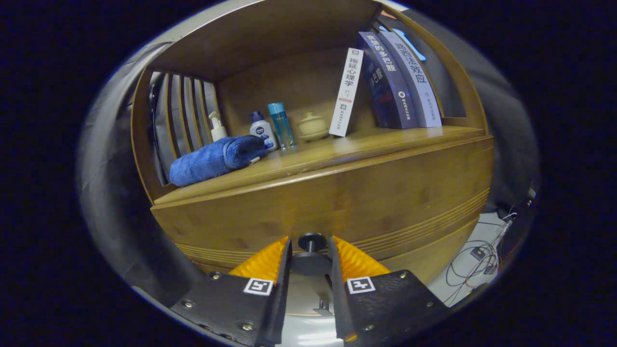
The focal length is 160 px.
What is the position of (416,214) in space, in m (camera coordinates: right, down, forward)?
(0.108, 0.041, 0.136)

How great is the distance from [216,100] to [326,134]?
16.12 inches

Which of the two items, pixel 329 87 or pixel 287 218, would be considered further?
pixel 329 87

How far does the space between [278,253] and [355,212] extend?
0.252ft

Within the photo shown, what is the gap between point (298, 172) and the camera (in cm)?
13.4

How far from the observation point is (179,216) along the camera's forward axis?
0.149 m

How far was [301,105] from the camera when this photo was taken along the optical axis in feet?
1.423

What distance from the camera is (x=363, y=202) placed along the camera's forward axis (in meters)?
0.131

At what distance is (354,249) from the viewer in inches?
4.36

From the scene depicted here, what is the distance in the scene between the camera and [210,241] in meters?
0.159

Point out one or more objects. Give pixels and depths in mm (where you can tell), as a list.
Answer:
- clear blue bottle (281, 125)
- wooden countertop (337, 149)
- dark round knob (311, 241): 139 mm
- pale lidded jar (312, 126): 354 mm
- white pump bottle (217, 127): 363 mm
- rolled blue towel (214, 159): 196 mm

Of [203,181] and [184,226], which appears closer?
[184,226]

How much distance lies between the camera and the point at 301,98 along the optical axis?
42.5cm

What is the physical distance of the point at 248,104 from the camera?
432 millimetres

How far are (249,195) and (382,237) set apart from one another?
13.9 centimetres

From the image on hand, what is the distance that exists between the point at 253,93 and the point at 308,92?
7.20 inches

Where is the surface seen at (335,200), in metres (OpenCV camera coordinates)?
(0.019, 0.019, 0.130)

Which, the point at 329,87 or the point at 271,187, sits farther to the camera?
the point at 329,87
